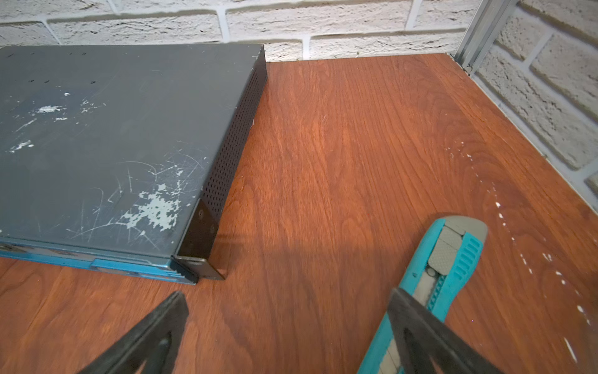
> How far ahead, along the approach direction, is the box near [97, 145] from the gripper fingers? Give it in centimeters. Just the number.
12.5
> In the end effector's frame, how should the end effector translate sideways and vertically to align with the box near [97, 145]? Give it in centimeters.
left by 18.1 / up by 3.1
